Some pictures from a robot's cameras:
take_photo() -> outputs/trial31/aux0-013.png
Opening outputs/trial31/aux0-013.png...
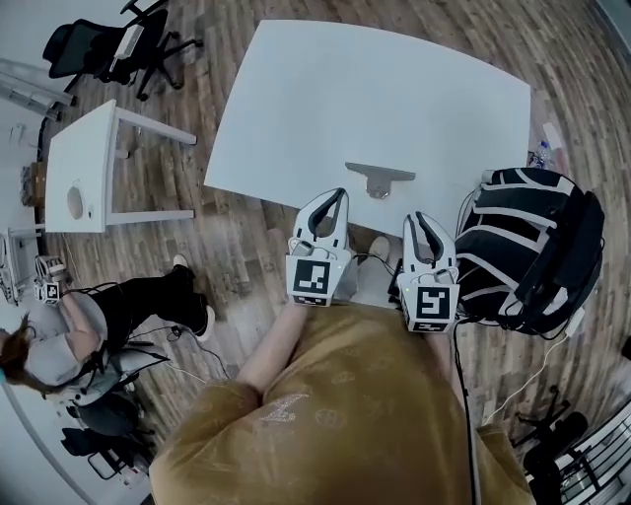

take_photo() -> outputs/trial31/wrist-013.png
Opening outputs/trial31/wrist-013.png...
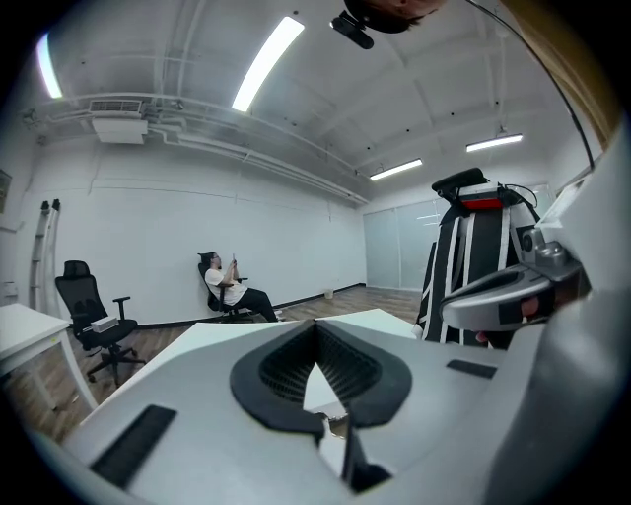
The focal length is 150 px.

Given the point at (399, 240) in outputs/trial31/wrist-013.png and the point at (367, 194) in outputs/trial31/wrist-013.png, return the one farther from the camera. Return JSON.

{"answer": "point at (367, 194) in outputs/trial31/wrist-013.png"}

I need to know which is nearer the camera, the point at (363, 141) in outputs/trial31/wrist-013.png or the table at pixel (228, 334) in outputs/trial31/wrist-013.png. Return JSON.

{"answer": "table at pixel (228, 334) in outputs/trial31/wrist-013.png"}

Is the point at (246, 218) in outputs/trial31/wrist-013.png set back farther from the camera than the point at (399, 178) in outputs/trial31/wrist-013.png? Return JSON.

{"answer": false}

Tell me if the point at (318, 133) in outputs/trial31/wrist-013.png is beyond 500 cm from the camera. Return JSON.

{"answer": false}

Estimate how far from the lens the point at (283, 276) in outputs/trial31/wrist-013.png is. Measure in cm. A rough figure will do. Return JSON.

{"answer_cm": 283}

